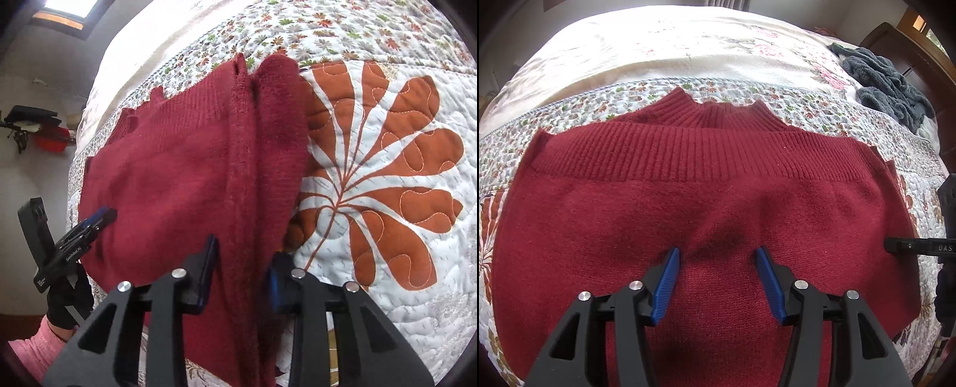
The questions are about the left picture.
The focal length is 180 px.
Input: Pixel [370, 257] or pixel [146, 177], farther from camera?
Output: Pixel [146, 177].
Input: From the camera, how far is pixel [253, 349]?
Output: Approximately 9.1 cm.
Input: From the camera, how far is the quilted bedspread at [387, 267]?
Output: Approximately 6.6 cm.
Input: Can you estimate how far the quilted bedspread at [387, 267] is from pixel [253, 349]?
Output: Approximately 9.8 cm.
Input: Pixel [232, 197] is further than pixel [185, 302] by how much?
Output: Approximately 3.6 cm.
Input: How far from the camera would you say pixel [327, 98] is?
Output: Approximately 9.0 cm.
